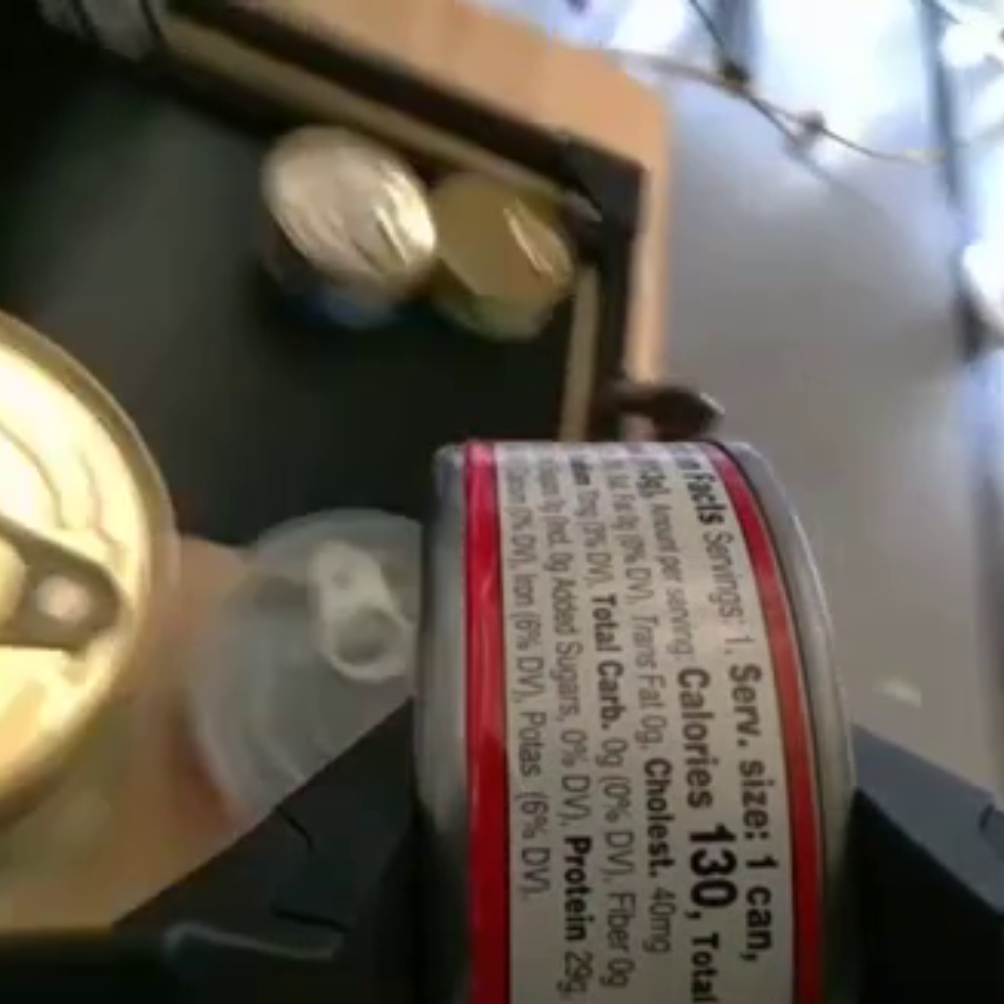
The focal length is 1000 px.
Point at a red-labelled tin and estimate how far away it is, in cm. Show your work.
Location: (634, 766)
Edge pixels: (422, 773), (852, 773)
Span in the image = 852 - 422 = 430 px
Actual span ≈ 3.3 cm
Depth = focal length · actual span / span in the image = 1000 · 3.3 / 430 = 7.7 cm
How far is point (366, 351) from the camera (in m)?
0.52
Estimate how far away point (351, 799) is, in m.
0.08
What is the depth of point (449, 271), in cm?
52.3
